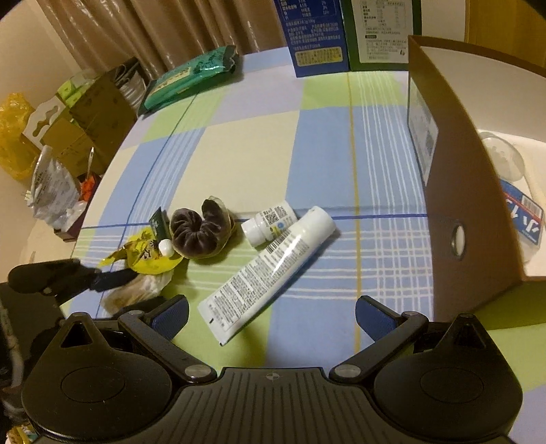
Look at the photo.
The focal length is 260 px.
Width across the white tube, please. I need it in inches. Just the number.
1.3
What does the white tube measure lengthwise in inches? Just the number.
5.5
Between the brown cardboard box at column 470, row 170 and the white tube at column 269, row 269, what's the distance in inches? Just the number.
6.3
